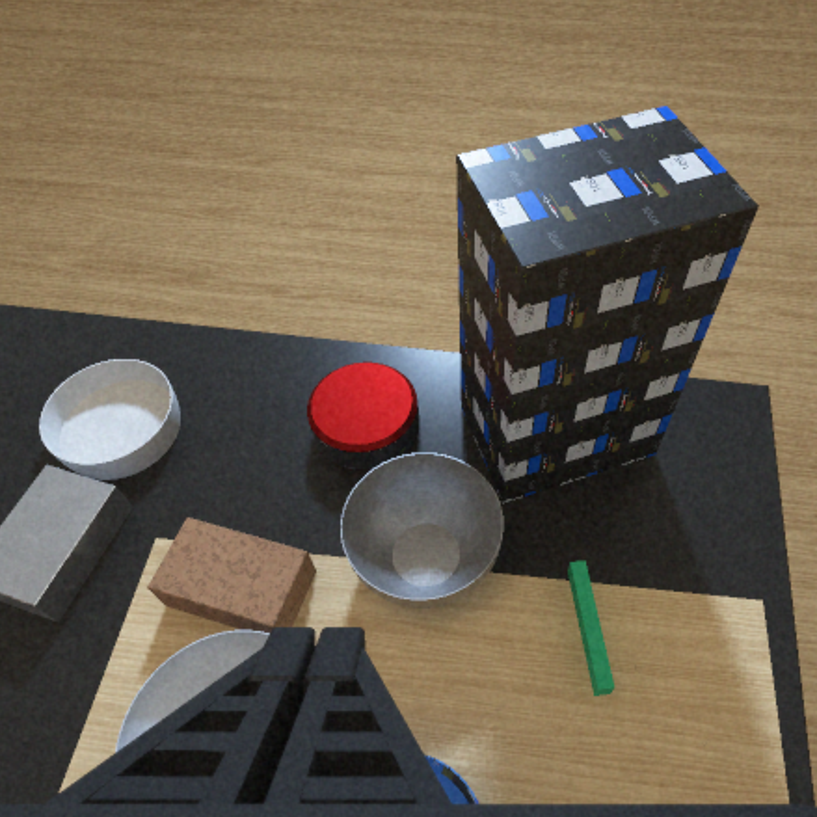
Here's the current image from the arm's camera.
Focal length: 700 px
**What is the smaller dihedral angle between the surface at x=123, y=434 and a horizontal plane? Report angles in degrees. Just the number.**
0

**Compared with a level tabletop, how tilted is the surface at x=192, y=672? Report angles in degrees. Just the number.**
49

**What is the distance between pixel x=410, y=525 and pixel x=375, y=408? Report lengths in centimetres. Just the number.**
9.3

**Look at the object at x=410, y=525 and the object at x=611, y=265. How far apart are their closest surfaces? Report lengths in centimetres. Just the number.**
1.7

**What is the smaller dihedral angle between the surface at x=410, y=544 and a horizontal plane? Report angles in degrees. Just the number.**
0

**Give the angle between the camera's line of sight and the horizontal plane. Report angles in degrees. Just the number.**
54

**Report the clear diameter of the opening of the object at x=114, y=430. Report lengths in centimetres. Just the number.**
9.9

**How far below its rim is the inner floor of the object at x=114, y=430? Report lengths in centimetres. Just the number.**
2.4

